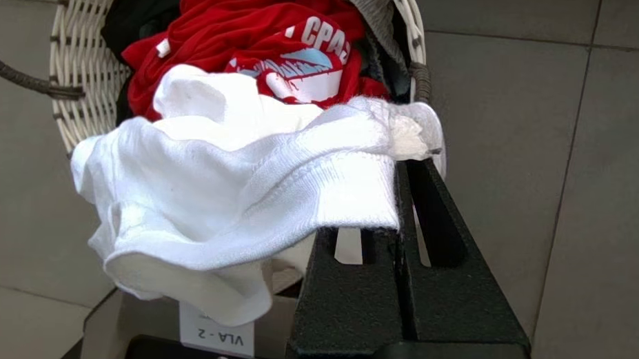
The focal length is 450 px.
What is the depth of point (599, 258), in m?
0.691
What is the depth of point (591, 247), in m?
0.693
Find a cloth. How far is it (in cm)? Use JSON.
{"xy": [267, 25], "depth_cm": 39.7}
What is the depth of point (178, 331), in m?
0.578
